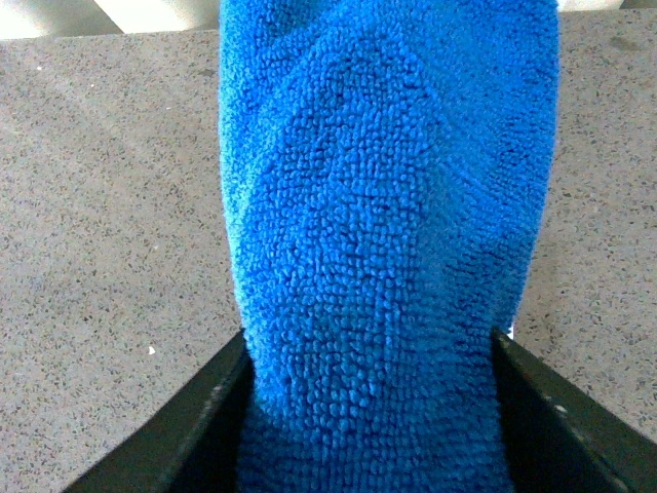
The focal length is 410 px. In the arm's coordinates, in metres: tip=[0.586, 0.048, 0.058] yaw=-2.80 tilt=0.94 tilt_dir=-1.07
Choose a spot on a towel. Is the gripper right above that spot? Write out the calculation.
Towel: pixel (380, 205)
Going straight down, the gripper lands at: (364, 338)
Gap right in the picture ≈ 0.007 m
Gap up in the picture ≈ 0.018 m
Picture right, in the arm's axes = (cos(yaw), sin(yaw)) = (cos(-2.80), sin(-2.80)) = (-0.942, -0.335)
Picture up, in the arm's axes = (-sin(yaw), cos(yaw)) = (0.335, -0.942)
Move = gap right · picture right + gap up · picture up = 0.007 · (-0.942, -0.335) + 0.018 · (0.335, -0.942) = (-0.001, -0.019) m
Goal = tip + move = (0.586, 0.048) + (-0.001, -0.019) = (0.585, 0.029) m
Distance to move = √((-0.001)² + (-0.019)²) = 0.019 m
Lined up (within 0.02 m)? 0.019 < 0.02, so yes
